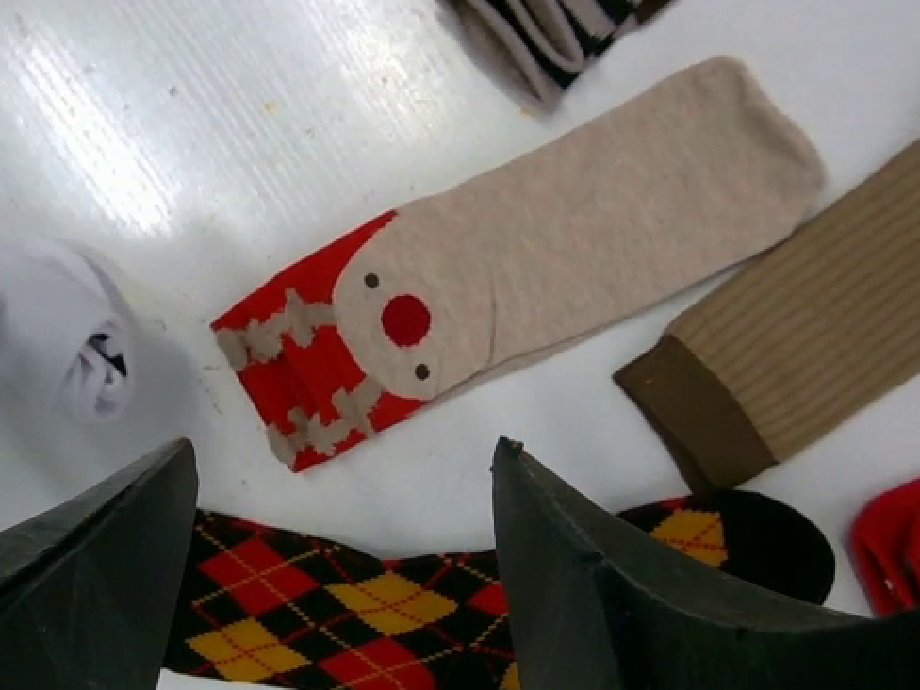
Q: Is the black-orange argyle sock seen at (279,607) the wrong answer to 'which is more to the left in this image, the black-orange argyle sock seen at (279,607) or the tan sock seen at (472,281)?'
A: no
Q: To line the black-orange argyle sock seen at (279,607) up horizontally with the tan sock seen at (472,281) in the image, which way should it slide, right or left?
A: right
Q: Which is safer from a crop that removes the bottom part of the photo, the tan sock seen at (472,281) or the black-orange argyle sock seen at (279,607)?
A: the tan sock
